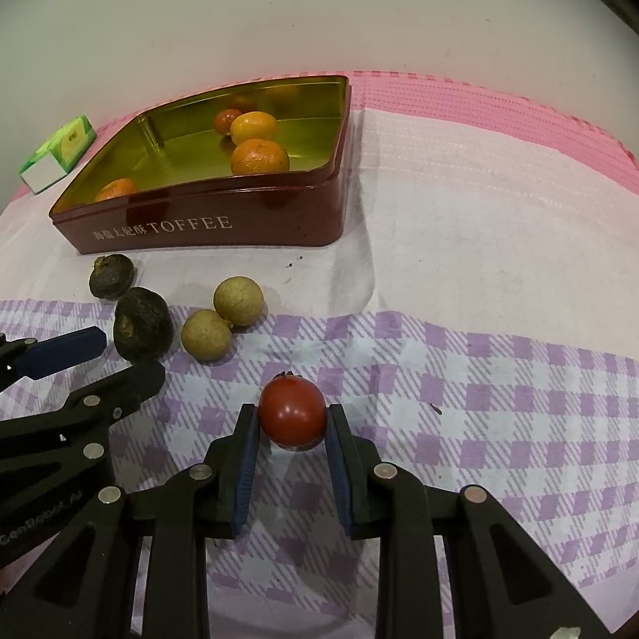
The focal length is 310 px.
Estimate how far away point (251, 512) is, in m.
0.114
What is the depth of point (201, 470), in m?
0.079
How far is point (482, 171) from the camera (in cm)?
18.0
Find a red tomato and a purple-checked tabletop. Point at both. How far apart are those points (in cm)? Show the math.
Red tomato: pixel (292, 412), depth ≈ 11.0 cm
Purple-checked tabletop: pixel (516, 376), depth ≈ 11.7 cm
Difference in the image plane ≈ 10.8 cm
Depth difference = 11.7 − 11.0 = 0.7 cm
Straight-line distance = √(difference in the image plane² + depth difference²) = √(10.8² + 0.7²) = 10.8 cm
